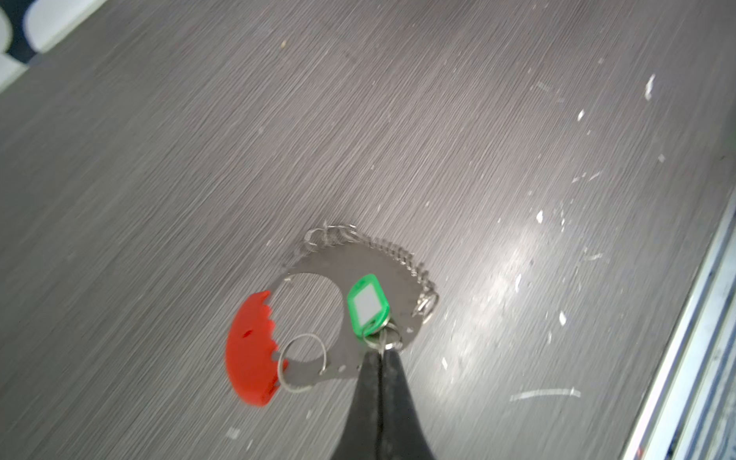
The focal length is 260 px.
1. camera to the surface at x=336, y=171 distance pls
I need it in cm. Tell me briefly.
Looking through the camera, the surface at x=336, y=171 is about 28.0 cm away.
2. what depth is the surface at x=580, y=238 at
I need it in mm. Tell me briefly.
In this image, the depth of the surface at x=580, y=238 is roughly 291 mm.
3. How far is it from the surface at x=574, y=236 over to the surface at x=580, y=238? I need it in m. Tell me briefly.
The real-world distance between the surface at x=574, y=236 and the surface at x=580, y=238 is approximately 0.006 m.
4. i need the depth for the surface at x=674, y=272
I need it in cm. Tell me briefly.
From the viewpoint of this photo, the surface at x=674, y=272 is 29.4 cm away.
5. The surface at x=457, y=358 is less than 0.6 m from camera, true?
Yes.
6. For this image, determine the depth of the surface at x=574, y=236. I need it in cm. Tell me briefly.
The range from the camera to the surface at x=574, y=236 is 29.0 cm.
